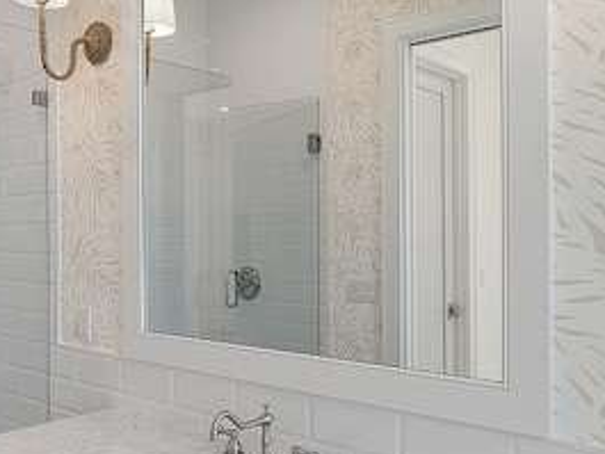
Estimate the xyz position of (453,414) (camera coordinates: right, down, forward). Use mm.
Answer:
(269, 338, 1243)

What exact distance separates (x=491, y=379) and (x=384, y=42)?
2.27 feet

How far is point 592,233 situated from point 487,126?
0.26 metres

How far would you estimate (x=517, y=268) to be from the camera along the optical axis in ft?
3.86

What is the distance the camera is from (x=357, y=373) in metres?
1.38

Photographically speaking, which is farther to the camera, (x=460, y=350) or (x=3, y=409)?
(x=3, y=409)

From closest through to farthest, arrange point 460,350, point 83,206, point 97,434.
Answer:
point 460,350, point 97,434, point 83,206

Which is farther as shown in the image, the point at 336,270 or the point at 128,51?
the point at 128,51

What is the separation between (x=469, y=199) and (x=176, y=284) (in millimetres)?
855

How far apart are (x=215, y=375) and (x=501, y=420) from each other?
721 millimetres

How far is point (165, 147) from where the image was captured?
1.83 meters

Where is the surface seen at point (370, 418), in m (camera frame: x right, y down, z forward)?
(0.13, 0.39, 1.37)

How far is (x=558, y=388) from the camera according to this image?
3.76ft

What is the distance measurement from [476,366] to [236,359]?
1.96ft

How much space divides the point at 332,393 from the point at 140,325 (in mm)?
661

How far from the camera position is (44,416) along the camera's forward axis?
2158 mm

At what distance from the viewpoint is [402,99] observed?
137cm

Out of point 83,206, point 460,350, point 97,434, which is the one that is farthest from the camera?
point 83,206

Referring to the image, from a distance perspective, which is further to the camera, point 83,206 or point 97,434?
point 83,206

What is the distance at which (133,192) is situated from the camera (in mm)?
1858

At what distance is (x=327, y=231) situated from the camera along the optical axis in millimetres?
1494

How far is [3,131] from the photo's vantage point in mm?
2271

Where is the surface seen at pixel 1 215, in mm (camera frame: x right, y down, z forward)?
(-1037, -39, 2272)
